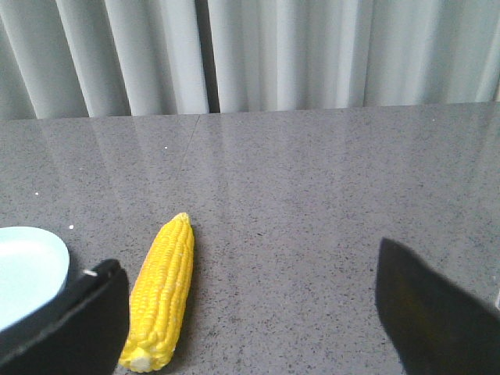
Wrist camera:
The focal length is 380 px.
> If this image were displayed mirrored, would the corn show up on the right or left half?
right
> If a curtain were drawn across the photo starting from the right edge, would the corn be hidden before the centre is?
no
